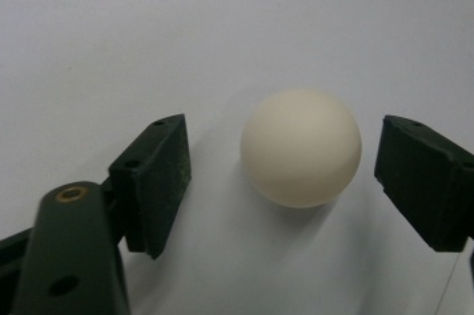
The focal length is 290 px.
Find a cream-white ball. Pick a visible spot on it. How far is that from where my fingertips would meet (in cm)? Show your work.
Where the fingertips would meet: at (277, 146), depth ≈ 10.8 cm
Cream-white ball: at (301, 146), depth ≈ 8.1 cm
Ahead = object depth - fingertip depth = 8.1 - 10.8 = -2.7 cm
Right of the fingertips ≈ 0.6 cm
Down from the fingertips ≈ 0.1 cm
Distance = √(ahead² + right² + down²) = √((-2.7)² + 0.6² + 0.1²) = 2.8 cm
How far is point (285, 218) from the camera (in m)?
0.108
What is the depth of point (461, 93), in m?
0.156
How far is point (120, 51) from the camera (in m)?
0.122
